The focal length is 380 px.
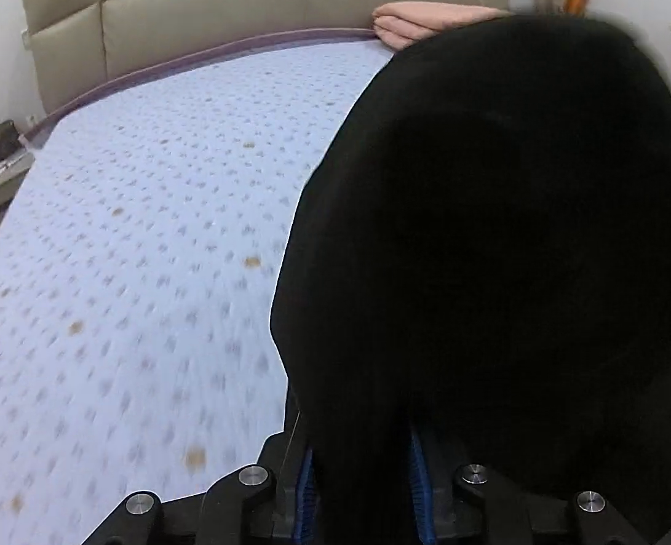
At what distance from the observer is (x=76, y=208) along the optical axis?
53.9cm

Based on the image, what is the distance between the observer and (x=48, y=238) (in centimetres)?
49.0

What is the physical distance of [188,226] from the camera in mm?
482

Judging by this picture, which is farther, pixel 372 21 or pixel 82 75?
pixel 372 21

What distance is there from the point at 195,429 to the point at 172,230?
0.281 metres

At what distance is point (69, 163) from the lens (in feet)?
2.177

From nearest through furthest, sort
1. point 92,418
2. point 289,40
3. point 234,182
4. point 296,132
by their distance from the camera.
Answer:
point 92,418
point 234,182
point 296,132
point 289,40

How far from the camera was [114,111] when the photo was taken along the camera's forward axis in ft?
2.820

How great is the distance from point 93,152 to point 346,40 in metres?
0.906

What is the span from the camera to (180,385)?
0.323m

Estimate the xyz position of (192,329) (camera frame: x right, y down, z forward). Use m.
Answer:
(-0.146, 0.056, 0.367)

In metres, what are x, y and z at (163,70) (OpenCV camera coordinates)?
(-0.568, -0.665, 1.027)

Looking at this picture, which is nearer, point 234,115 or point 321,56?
point 234,115

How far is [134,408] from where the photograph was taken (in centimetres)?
30.5

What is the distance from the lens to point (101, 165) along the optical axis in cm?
63.5

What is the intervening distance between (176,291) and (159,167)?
31.5cm

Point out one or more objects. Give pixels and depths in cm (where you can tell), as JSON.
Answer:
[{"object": "floral bedspread", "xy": [128, 266], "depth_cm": 43.5}, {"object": "black garment", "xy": [497, 229]}]

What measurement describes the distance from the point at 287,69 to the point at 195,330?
83.2 cm
